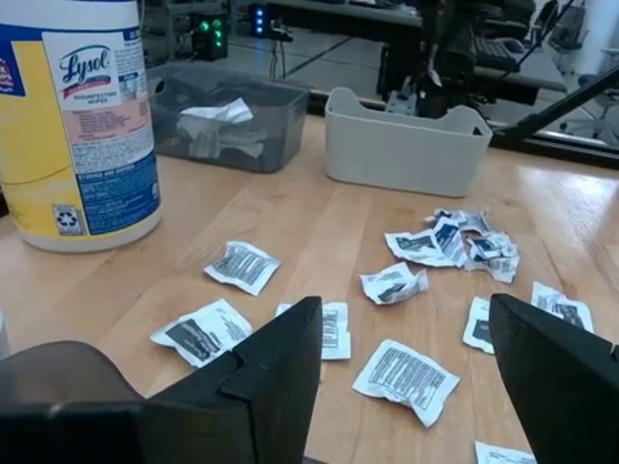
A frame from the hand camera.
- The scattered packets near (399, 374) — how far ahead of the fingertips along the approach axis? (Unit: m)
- Approx. 0.121 m.
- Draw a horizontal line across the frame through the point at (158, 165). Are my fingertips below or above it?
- Below.
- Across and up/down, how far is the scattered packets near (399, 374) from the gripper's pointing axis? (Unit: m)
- Right by 0.011 m, down by 0.116 m.
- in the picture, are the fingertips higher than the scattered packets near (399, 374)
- Yes.
